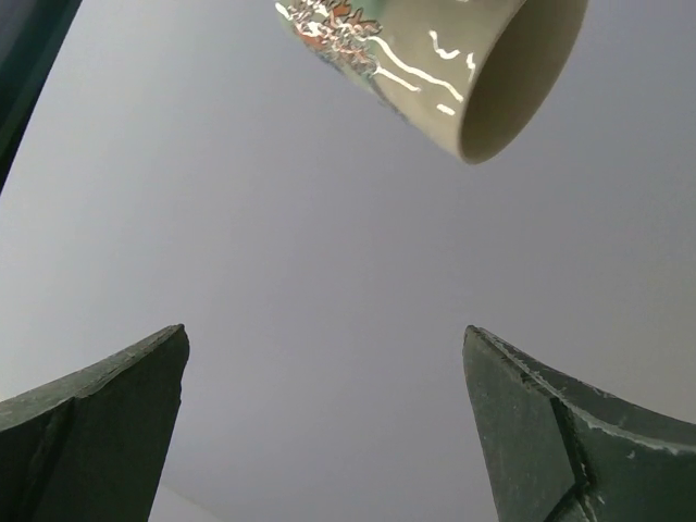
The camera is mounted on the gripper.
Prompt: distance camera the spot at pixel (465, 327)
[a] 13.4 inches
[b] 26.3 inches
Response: b

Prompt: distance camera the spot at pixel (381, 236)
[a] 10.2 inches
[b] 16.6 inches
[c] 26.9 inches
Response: c

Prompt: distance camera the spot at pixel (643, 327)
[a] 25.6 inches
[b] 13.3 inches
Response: a

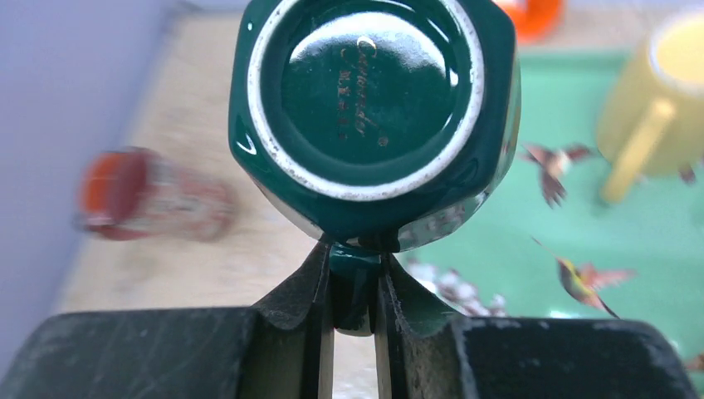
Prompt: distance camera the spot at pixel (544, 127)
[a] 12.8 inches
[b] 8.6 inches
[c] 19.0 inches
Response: a

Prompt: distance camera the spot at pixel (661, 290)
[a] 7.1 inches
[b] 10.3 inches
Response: b

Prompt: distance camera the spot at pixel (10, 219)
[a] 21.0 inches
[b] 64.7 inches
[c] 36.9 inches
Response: a

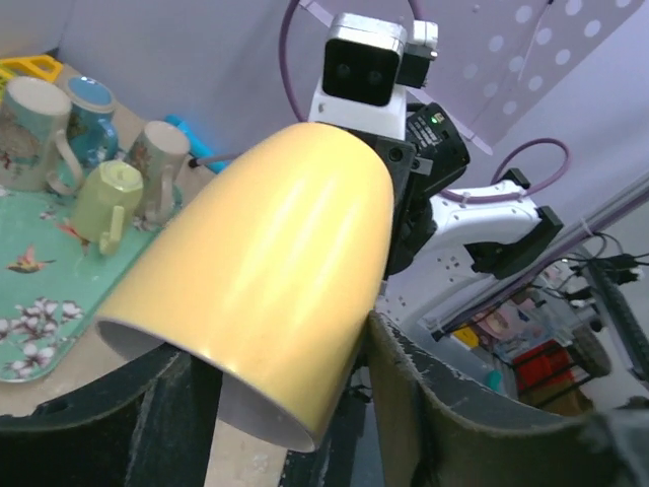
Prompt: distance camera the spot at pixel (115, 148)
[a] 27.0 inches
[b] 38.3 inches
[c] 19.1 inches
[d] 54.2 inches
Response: a

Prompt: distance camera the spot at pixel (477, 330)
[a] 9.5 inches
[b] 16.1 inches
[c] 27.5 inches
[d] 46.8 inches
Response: d

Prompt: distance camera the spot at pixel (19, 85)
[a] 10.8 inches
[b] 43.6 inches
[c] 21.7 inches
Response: c

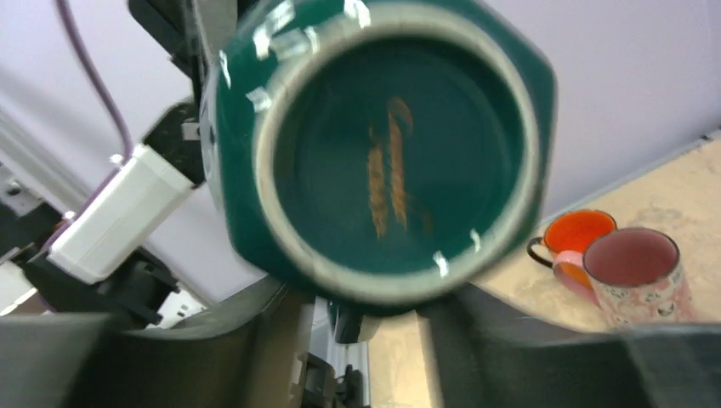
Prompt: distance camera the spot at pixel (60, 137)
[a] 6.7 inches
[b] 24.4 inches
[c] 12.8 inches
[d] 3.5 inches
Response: b

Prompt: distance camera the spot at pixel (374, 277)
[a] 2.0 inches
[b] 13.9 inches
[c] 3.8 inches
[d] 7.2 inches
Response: c

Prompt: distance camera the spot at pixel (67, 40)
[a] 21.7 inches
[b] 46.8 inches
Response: a

